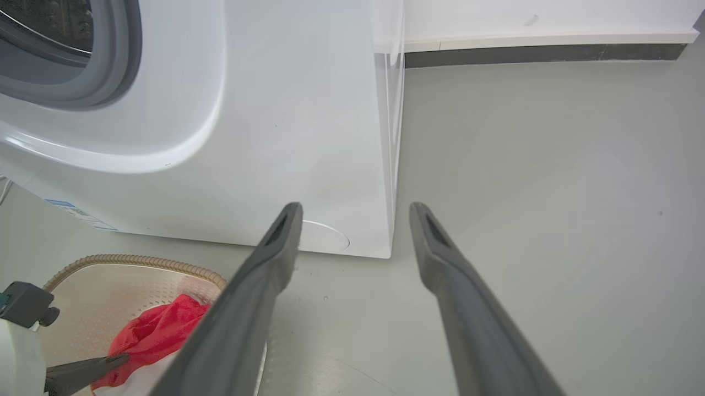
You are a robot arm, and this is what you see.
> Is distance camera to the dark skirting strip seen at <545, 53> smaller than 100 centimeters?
yes
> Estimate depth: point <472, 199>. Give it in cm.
49
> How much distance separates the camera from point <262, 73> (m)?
0.18
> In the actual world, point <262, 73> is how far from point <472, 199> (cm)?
43
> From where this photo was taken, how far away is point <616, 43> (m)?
0.60
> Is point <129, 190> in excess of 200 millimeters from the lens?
yes
